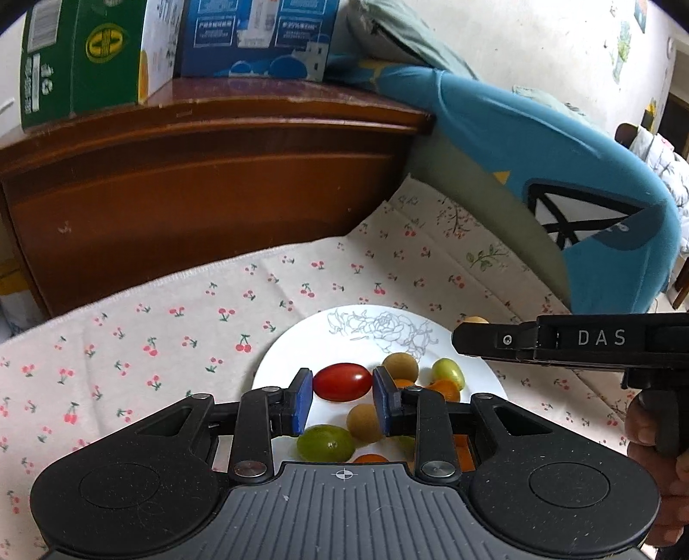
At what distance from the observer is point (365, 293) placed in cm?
32.4

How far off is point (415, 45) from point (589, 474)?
0.470 metres

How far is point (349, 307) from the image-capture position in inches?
11.12

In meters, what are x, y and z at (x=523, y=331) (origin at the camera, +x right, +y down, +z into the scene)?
(0.087, 0.016, 0.139)

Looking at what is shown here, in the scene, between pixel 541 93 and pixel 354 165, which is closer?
pixel 354 165

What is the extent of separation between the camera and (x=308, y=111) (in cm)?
25.3

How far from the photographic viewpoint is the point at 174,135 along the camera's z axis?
0.218 m

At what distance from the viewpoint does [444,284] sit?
332 mm

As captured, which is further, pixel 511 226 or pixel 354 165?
pixel 354 165

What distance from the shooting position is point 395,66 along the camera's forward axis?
0.364 m

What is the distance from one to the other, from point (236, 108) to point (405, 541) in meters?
0.282

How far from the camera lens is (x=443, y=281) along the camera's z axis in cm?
33.2

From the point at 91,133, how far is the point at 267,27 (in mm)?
334

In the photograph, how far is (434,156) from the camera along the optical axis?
0.343 m

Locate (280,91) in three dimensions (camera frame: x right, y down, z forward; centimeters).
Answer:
(-6.4, -20.4, 26.8)

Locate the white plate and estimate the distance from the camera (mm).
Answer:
(297, 345), 243 mm

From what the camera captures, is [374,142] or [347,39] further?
[347,39]

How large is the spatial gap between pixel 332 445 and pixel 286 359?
0.256 feet

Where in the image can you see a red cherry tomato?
(342, 381)
